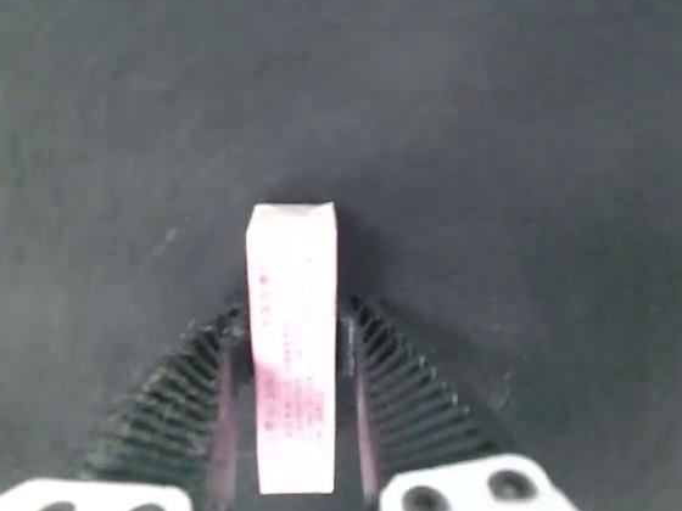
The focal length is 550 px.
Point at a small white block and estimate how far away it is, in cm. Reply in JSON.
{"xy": [291, 258], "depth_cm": 10.4}
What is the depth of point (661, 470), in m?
0.149
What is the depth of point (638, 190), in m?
0.128
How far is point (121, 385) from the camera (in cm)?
12.3
